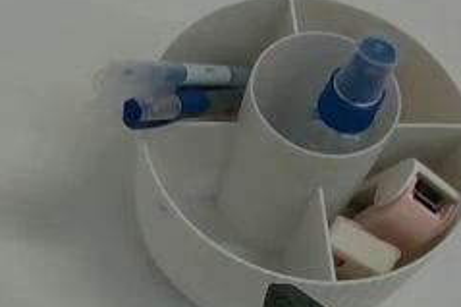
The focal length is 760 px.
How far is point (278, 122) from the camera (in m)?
0.318
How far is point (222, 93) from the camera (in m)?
0.341
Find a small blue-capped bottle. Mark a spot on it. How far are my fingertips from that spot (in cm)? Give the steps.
Where the fingertips would meet: pixel (97, 298), depth ≈ 14.9 cm
Small blue-capped bottle: pixel (350, 99), depth ≈ 28.3 cm
Forward = object depth − fingertip depth = 28.3 − 14.9 = 13.4 cm
Right of the fingertips ≈ 9.0 cm
Down from the fingertips ≈ -6.0 cm
Straight-line distance = √(forward² + right² + down²) = √(13.4² + 9.0² + (-6.0)²) = 17.2 cm
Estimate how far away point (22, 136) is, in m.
0.421
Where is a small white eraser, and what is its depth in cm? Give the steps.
Position in the image: (359, 253)
Opposite edges: (330, 240), (385, 272)
Size in pixels = √((385 − 330)² + (272 − 240)²) = 64 px
Physical size ≈ 2.6 cm
Distance = focal length × physical size / size in pixels = 760 × 2.6 / 64 = 30.9 cm
